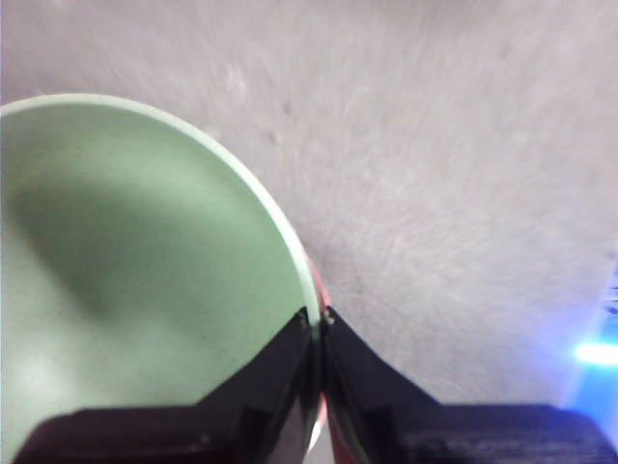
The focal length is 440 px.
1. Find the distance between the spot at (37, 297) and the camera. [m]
0.166 meters.
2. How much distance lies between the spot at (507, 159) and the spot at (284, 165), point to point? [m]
0.158 meters.
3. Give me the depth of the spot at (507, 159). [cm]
31.2 centimeters.
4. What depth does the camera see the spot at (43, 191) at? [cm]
15.5 centimeters.
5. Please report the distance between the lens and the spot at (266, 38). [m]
0.322 meters.
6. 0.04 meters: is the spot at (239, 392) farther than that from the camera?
Yes.
